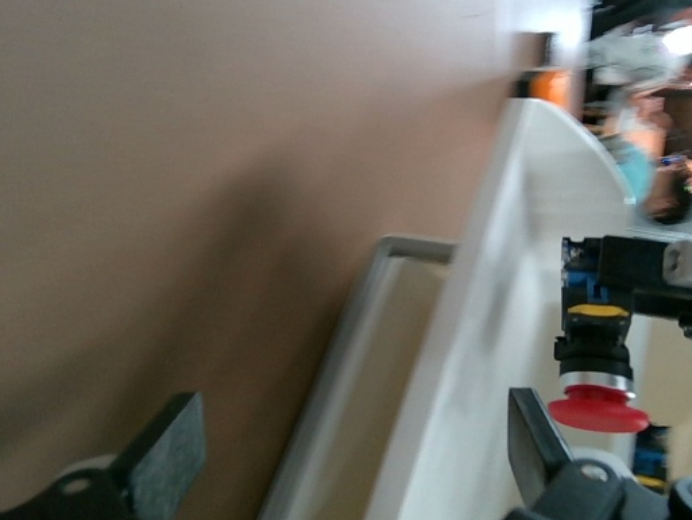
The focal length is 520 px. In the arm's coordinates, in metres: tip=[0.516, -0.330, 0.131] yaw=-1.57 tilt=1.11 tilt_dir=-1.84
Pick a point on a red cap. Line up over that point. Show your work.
Red cap: at (602, 412)
Going straight down, the gripper lands at: (81, 306)
Gap right in the picture ≈ 0.127 m
Gap up in the picture ≈ -0.077 m
Picture right, in the arm's axes = (cos(yaw), sin(yaw)) = (cos(-1.57), sin(-1.57)) = (0.001, -1.000)
Picture up, in the arm's axes = (-sin(yaw), cos(yaw)) = (1.000, 0.001)
Move = gap right * picture right + gap up * picture up = 0.127 * (0.001, -1.000) + (-0.077) * (1.000, 0.001) = (-0.077, -0.127) m
New position = tip + move = (0.516, -0.330) + (-0.077, -0.127) = (0.439, -0.457) m
Length of the move = sqrt((-0.077)^2 + (-0.127)^2) = 0.149 m
Lined up to begin with (within 0.02 m)? 0.149 >= 0.02, so no
